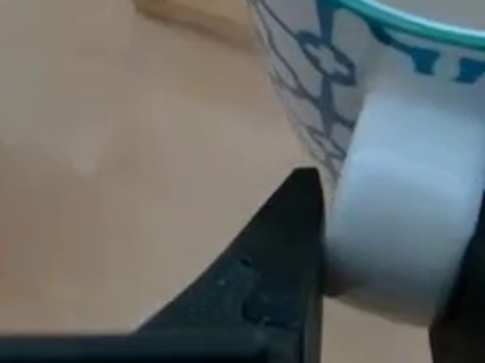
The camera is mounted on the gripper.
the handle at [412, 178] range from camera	0.077m
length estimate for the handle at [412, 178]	0.030m
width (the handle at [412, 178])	0.017m
